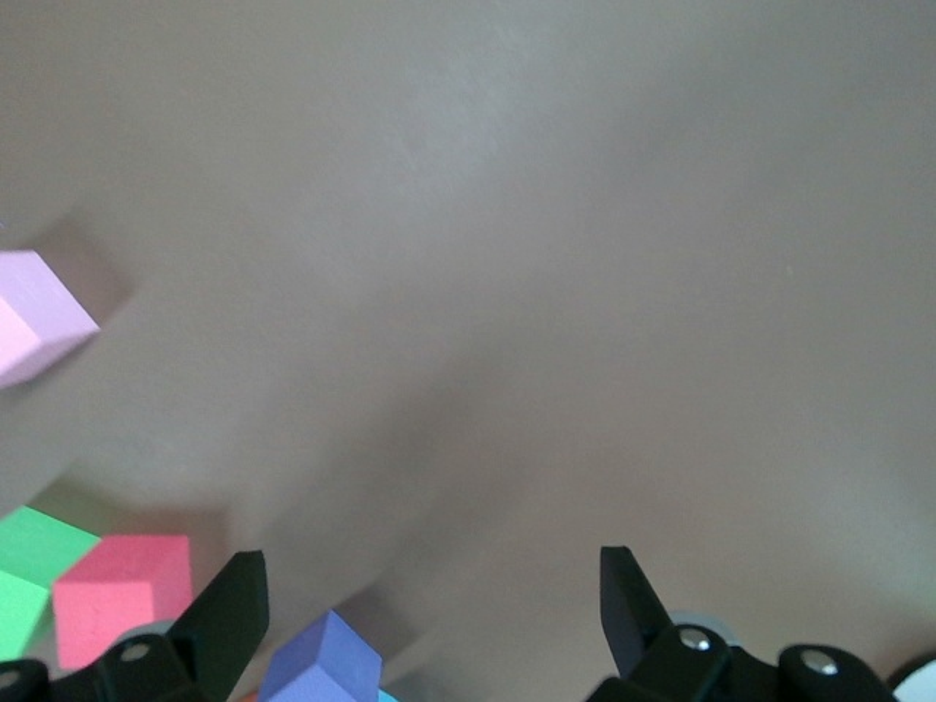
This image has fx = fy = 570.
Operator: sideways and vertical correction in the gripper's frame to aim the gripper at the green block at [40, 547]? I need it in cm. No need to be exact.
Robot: 28 cm to the left and 10 cm down
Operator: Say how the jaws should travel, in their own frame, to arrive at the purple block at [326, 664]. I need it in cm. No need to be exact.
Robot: 9 cm to the left, 18 cm down and 20 cm forward
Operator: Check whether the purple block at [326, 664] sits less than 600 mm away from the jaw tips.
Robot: yes
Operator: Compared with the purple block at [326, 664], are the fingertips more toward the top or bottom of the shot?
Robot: top
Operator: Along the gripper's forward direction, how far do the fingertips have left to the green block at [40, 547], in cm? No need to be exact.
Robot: 21 cm
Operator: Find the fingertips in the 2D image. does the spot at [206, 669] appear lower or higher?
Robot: lower
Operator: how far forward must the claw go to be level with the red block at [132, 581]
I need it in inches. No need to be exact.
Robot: 7 in
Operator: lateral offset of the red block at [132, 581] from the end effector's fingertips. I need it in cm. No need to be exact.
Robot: 21 cm to the left
